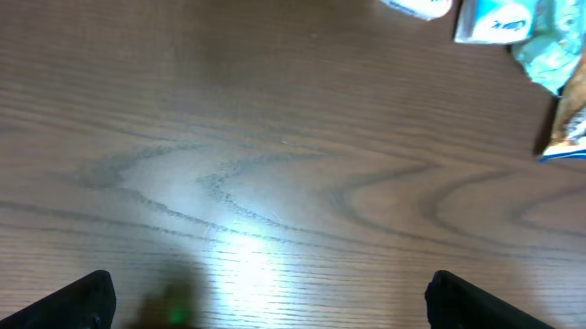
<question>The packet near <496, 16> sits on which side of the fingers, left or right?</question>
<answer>Right</answer>
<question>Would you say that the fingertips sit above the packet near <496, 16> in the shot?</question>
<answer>No</answer>
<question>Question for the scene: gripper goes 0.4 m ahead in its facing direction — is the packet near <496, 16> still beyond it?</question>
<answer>No</answer>
